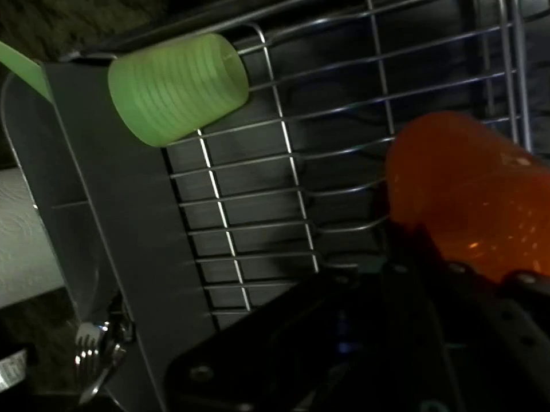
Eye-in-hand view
Camera distance of the dish rack? Roughly 367 mm from the viewpoint.
So how far away from us is the green cup in this picture? Roughly 308 mm from the viewpoint.
Along its longest axis, how long is the green cup? close to 101 mm
